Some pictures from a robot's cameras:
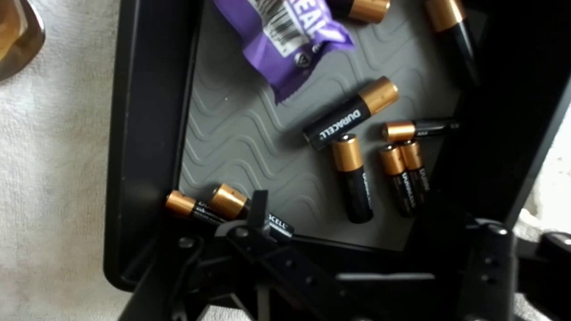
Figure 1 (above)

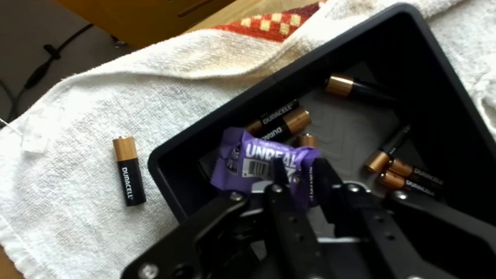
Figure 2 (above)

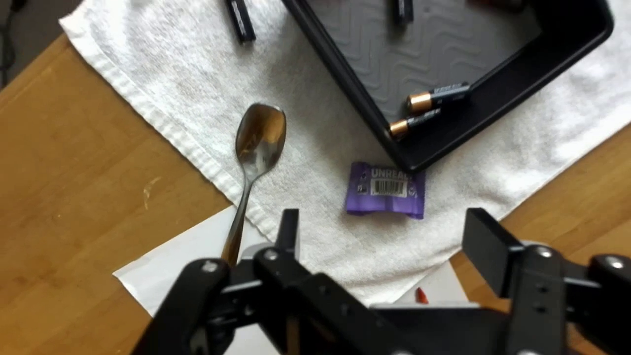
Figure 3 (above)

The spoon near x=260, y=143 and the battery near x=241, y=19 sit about 9.2 cm from each other.
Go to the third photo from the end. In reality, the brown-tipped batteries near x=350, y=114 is 1.2 cm wide.
